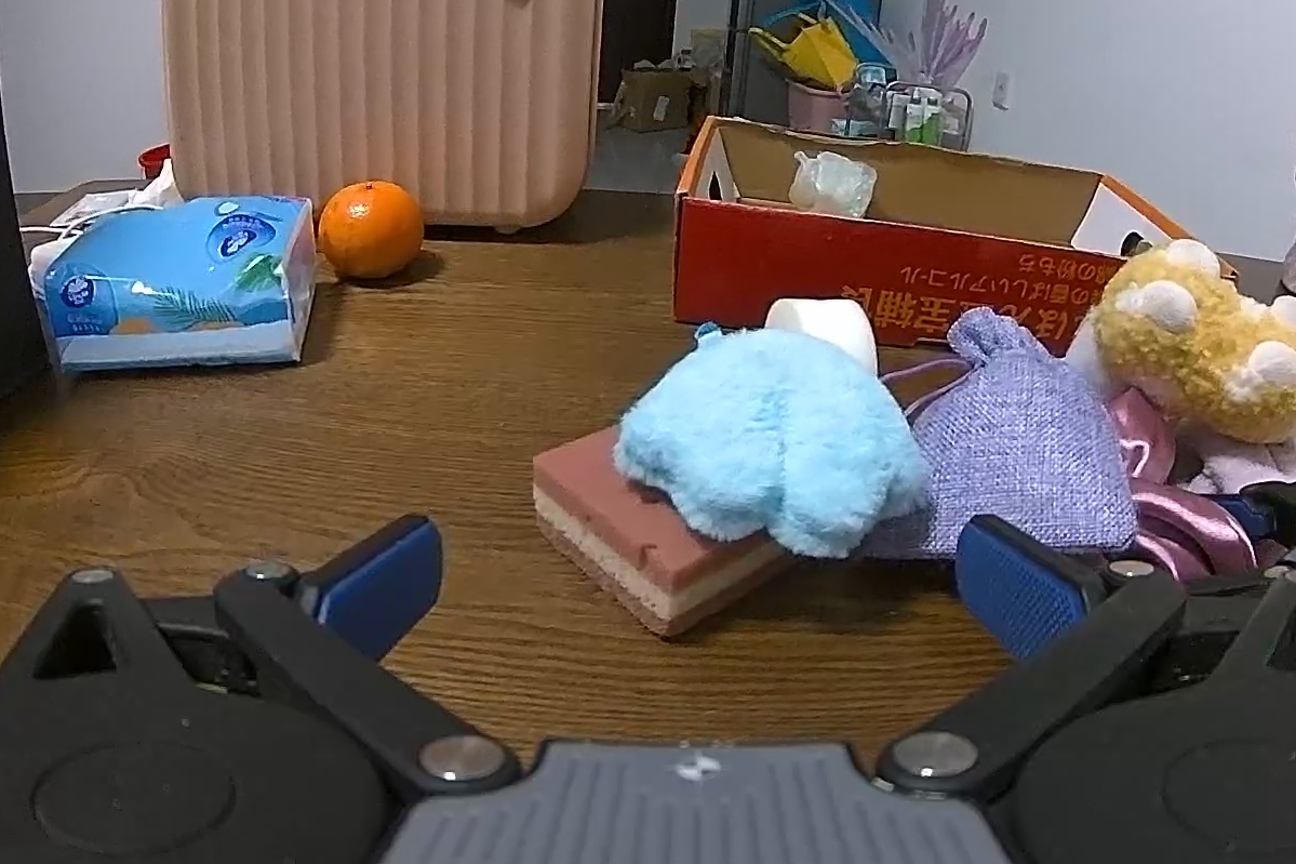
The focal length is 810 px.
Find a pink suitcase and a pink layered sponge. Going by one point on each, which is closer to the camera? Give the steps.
Pink suitcase: pixel (383, 55), depth: about 45.7 cm
Pink layered sponge: pixel (620, 542), depth: about 23.2 cm
Compare the depths: 23.2 < 45.7
Closer: pink layered sponge
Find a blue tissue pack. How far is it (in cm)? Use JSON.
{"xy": [177, 282], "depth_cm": 31.9}
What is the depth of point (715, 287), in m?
0.424
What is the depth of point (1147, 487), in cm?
23.7
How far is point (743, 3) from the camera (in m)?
2.880
